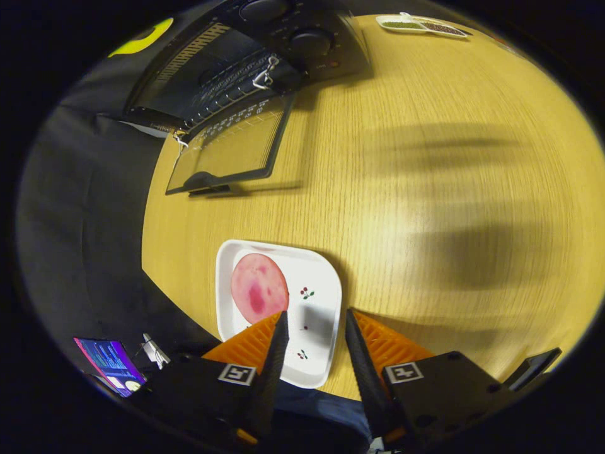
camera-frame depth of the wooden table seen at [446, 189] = 117 mm
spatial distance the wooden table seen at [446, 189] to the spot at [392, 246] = 64 mm
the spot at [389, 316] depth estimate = 133 mm
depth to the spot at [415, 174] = 132 mm
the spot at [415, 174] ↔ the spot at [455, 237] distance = 61 mm
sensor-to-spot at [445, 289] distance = 111 mm
